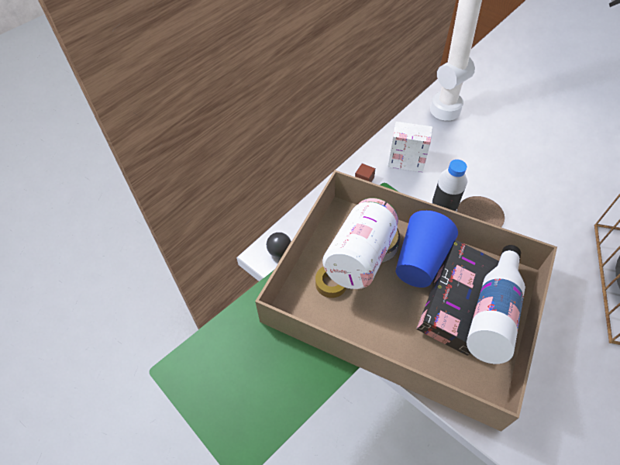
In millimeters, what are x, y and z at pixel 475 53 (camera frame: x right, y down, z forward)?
(417, -450, 1218)

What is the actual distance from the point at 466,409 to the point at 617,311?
0.332 metres

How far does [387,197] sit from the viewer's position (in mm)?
882

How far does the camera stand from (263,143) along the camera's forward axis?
1.310 m

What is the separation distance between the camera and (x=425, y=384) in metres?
0.692

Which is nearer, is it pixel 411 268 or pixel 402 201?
pixel 411 268

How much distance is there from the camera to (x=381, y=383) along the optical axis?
1.642 m

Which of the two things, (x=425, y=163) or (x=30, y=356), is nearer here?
(x=425, y=163)

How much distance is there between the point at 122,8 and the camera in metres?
0.788

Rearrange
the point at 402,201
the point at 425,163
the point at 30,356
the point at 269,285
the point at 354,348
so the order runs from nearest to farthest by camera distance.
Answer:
1. the point at 354,348
2. the point at 269,285
3. the point at 402,201
4. the point at 425,163
5. the point at 30,356

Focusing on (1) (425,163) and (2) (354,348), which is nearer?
(2) (354,348)

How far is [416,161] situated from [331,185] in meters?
0.196

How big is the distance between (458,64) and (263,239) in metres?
0.527

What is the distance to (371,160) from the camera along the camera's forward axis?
101.1cm

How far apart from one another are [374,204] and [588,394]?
43.2 cm

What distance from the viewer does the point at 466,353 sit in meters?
0.757

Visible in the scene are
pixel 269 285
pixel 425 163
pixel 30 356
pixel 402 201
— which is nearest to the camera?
pixel 269 285

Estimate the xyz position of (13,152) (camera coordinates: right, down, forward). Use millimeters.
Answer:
(-1405, -380, 2290)

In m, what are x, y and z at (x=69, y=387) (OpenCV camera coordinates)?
(-0.820, 0.527, 1.646)

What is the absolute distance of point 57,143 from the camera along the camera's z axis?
2.320 m

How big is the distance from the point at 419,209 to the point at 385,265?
11.8 cm

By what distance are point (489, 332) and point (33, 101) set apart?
262.5cm

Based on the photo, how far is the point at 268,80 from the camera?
1.179 metres
